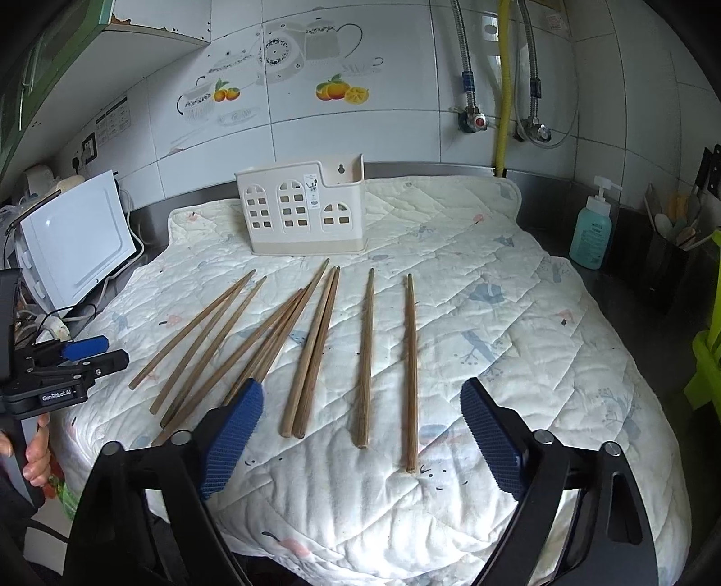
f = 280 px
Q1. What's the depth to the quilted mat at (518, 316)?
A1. 0.262 m

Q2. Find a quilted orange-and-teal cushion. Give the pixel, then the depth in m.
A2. No quilted orange-and-teal cushion in view, so I can't say.

